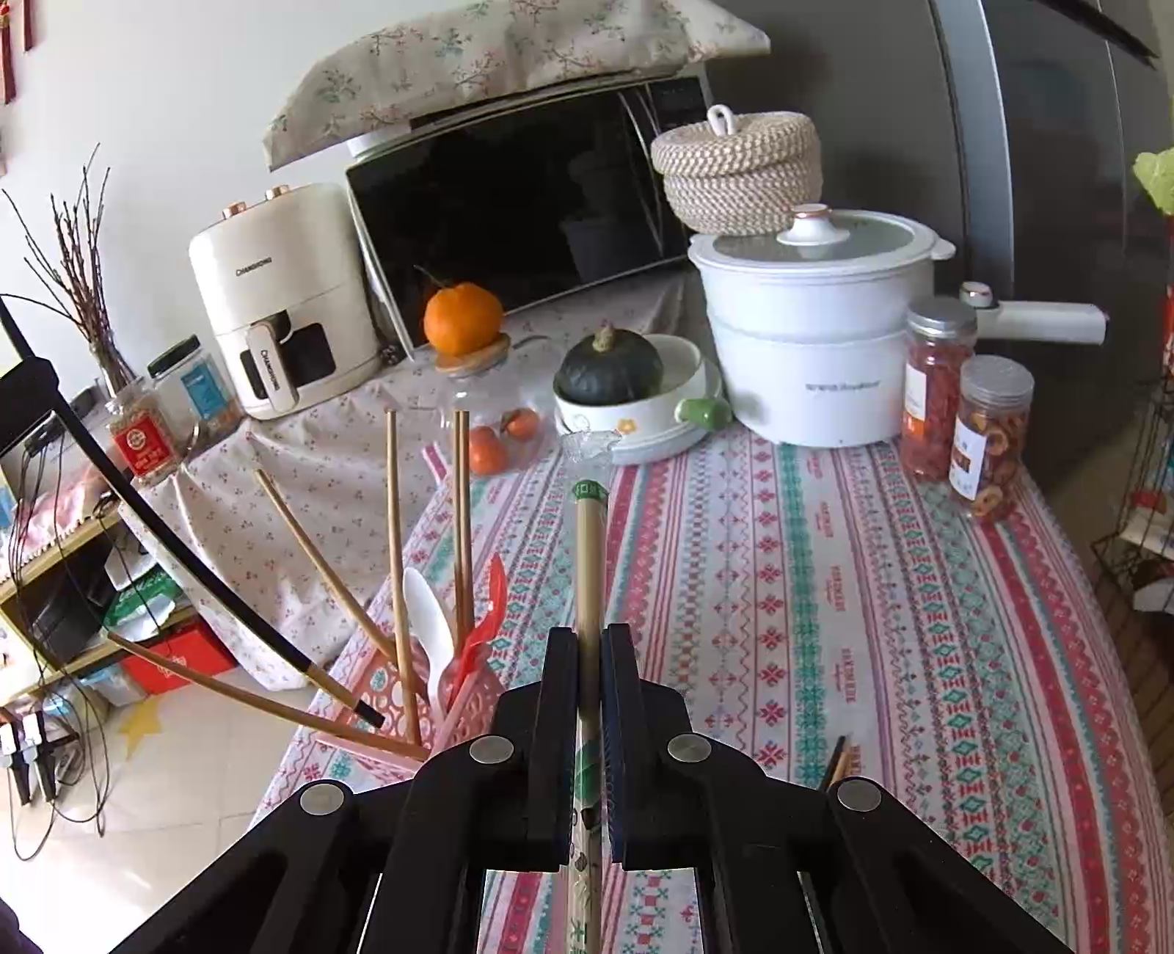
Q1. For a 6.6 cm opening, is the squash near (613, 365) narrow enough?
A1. no

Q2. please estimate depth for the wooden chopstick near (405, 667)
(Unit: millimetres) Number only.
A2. 270

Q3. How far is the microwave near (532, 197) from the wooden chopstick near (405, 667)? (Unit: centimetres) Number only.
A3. 54.3

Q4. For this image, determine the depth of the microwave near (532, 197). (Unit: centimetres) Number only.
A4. 57.8

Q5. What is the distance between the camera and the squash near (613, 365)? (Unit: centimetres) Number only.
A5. 49.7

